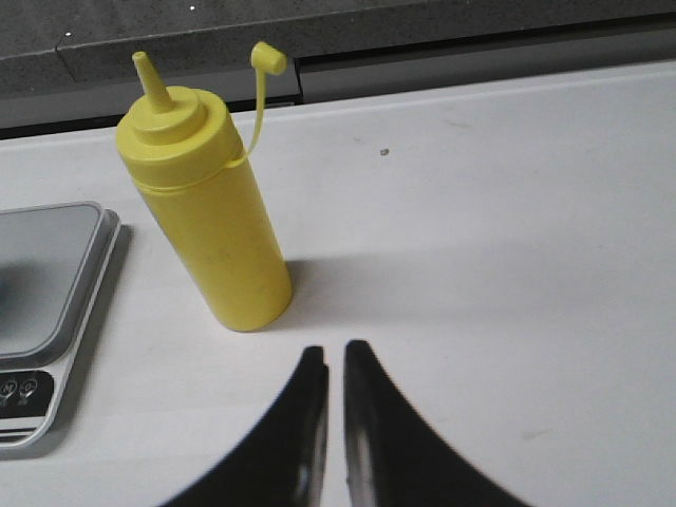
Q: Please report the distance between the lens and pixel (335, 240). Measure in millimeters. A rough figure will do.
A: 423 mm
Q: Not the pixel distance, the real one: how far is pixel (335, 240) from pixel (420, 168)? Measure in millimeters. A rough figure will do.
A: 107 mm
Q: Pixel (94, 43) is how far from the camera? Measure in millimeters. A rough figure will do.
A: 498 mm
